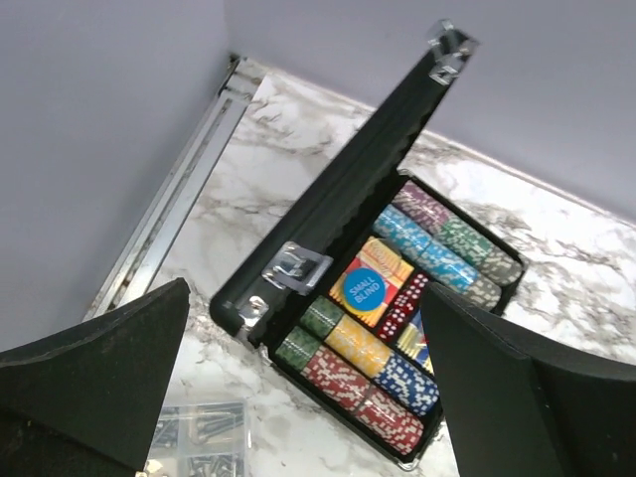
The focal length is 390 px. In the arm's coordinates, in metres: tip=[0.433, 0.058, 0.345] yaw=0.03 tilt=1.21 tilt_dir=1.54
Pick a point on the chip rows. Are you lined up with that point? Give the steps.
Chip rows: pixel (383, 372)
Going straight down, the gripper lands at: (268, 347)
Offset right in the picture ≈ 0.123 m
Offset up in the picture ≈ -0.025 m
Picture right, in the arm's axes = (cos(yaw), sin(yaw)) = (cos(0.03), sin(0.03)) = (1.000, 0.030)
Picture up, in the arm's axes = (-sin(yaw), cos(yaw)) = (-0.030, 1.000)
Move = offset right · picture right + offset up · picture up = 0.123 · (1.000, 0.030) + (-0.025) · (-0.030, 1.000) = (0.124, -0.021) m
Goal = tip + move = (0.433, 0.058) + (0.124, -0.021) = (0.557, 0.037) m
Length of the move = √(0.124² + (-0.021)²) = 0.126 m
Lined up (within 0.02 m)? 0.126 ≥ 0.02, so no
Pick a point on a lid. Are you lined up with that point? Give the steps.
Lid: pixel (348, 189)
Going straight down, the gripper lands at: (268, 347)
Offset right in the picture ≈ 0.039 m
Offset up in the picture ≈ 0.086 m
Picture right, in the arm's axes = (cos(yaw), sin(yaw)) = (cos(0.03), sin(0.03)) = (1.000, 0.030)
Picture up, in the arm's axes = (-sin(yaw), cos(yaw)) = (-0.030, 1.000)
Move = offset right · picture right + offset up · picture up = 0.039 · (1.000, 0.030) + 0.086 · (-0.030, 1.000) = (0.036, 0.087) m
Goal = tip + move = (0.433, 0.058) + (0.036, 0.087) = (0.469, 0.145) m
Length of the move = √(0.036² + 0.087²) = 0.094 m
Lined up (within 0.02 m)? 0.094 ≥ 0.02, so no
